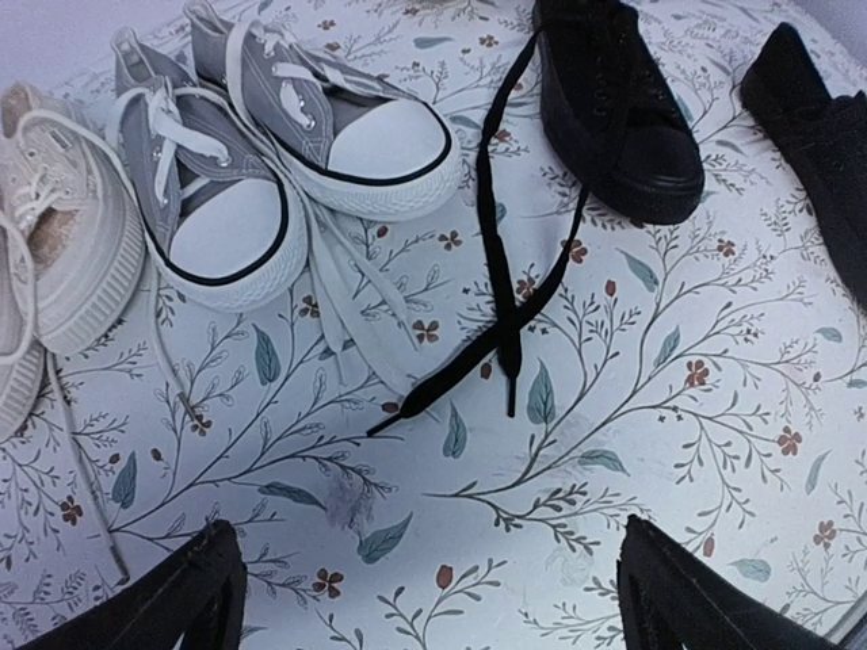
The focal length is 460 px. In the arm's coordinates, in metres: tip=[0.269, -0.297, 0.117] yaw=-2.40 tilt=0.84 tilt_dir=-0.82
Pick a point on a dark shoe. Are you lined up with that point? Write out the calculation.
Dark shoe: at (654, 183)
Spot straight below the gripper: (435, 526)
Error right in the picture ≈ 0.116 m
Error up in the picture ≈ 0.157 m
Picture right, in the arm's axes = (cos(yaw), sin(yaw)) = (cos(-2.40), sin(-2.40)) = (-0.737, -0.675)
Picture up, in the arm's axes = (-sin(yaw), cos(yaw)) = (0.675, -0.737)
Move = error right · picture right + error up · picture up = 0.116 · (-0.737, -0.675) + 0.157 · (0.675, -0.737) = (0.020, -0.194) m
Goal = tip + move = (0.269, -0.297) + (0.020, -0.194) = (0.289, -0.491) m
Length of the move = √(0.020² + (-0.194)²) = 0.195 m
Lined up (within 0.02 m)? 0.195 ≥ 0.02, so no
